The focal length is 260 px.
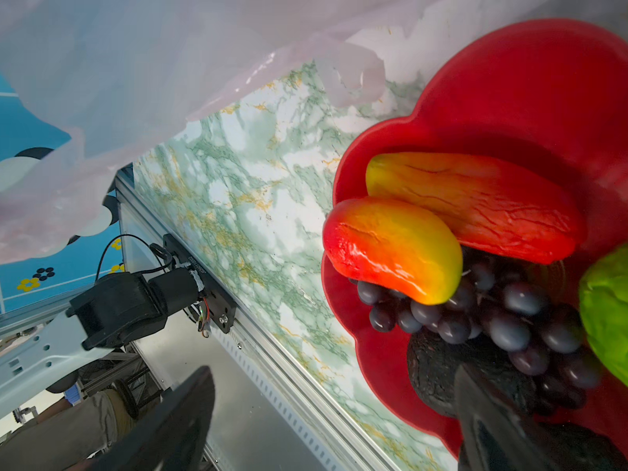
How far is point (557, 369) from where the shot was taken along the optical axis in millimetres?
139

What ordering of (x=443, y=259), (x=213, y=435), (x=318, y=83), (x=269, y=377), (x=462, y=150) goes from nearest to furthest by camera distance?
(x=443, y=259), (x=462, y=150), (x=318, y=83), (x=269, y=377), (x=213, y=435)

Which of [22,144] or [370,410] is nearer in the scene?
[370,410]

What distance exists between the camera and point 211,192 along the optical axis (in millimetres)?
370

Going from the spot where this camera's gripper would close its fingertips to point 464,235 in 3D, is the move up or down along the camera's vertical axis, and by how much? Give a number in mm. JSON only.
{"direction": "up", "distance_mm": 49}

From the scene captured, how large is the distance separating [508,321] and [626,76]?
0.11 metres

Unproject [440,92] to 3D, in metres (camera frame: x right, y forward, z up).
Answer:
(0.067, 0.135, 0.071)

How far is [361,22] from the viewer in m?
0.19

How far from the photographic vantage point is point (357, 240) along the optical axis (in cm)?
13.0

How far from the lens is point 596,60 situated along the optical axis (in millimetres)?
98

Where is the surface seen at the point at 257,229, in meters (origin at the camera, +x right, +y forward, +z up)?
(-0.069, 0.332, 0.008)

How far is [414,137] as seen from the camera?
0.507 feet

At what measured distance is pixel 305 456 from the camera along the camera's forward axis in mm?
403

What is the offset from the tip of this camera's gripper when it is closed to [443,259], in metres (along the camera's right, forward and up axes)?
(0.051, 0.017, 0.039)

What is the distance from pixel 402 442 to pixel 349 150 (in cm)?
29.2

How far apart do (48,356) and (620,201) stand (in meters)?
0.54

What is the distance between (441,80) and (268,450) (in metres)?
0.56

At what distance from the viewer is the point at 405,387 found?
213 mm

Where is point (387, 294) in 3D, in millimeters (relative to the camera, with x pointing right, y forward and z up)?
(48, 167, -35)

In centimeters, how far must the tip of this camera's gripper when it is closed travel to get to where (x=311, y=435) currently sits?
35.9

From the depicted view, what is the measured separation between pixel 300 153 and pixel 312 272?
119mm

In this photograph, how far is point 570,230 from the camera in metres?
0.12

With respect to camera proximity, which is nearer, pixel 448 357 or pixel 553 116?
pixel 553 116

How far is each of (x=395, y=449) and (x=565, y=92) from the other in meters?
0.34

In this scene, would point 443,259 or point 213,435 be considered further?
point 213,435

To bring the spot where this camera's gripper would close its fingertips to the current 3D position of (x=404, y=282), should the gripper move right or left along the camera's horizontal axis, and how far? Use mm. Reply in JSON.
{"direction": "right", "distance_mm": 36}

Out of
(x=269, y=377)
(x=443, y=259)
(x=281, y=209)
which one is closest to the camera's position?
(x=443, y=259)
